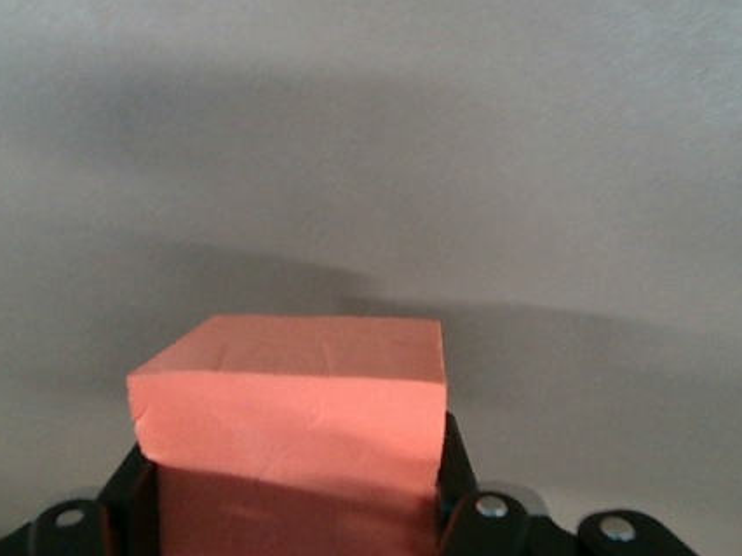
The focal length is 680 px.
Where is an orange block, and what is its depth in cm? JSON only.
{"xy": [291, 429], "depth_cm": 12.7}
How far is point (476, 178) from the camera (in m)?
0.220
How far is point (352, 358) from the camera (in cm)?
14.0
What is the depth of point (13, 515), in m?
0.285
